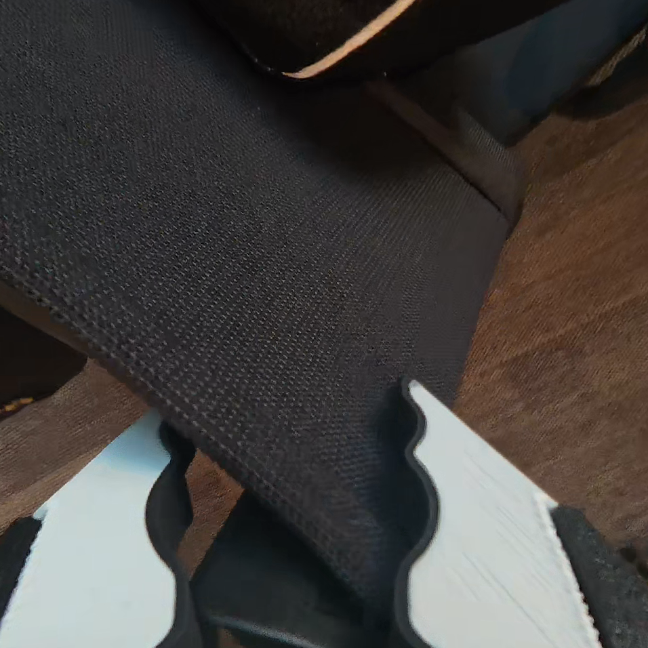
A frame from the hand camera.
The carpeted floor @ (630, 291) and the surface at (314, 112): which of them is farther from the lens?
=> The carpeted floor @ (630, 291)
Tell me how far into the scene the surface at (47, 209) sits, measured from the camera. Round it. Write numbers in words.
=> Four inches
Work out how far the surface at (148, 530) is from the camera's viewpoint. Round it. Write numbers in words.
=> Three inches
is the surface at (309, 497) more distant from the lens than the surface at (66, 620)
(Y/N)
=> Y
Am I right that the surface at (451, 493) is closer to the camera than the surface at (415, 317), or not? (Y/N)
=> Y
